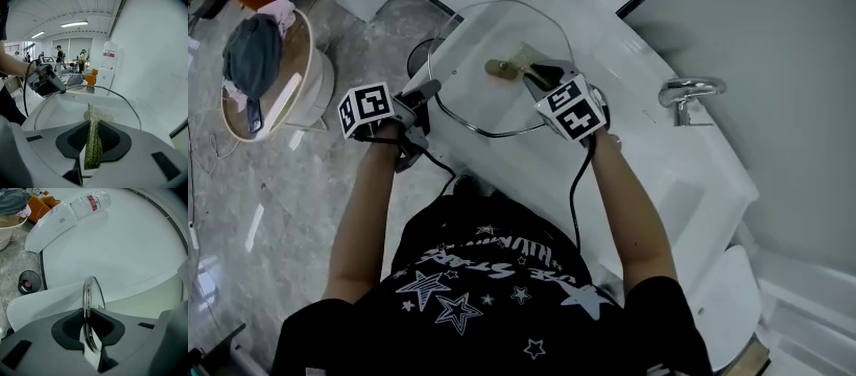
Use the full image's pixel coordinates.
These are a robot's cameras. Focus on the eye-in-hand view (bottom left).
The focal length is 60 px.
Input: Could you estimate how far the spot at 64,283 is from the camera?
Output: Roughly 22.9 in.
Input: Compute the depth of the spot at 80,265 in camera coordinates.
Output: Close to 21.4 in.
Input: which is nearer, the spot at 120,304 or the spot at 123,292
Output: Looks like the spot at 123,292.
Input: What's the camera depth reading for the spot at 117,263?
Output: Roughly 19.2 in from the viewpoint.
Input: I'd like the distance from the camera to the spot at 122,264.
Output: Its depth is about 18.9 in.
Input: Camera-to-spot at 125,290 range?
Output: The camera is 19.1 in from the spot at 125,290.
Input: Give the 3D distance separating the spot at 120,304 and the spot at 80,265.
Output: Looks like 26.3 in.
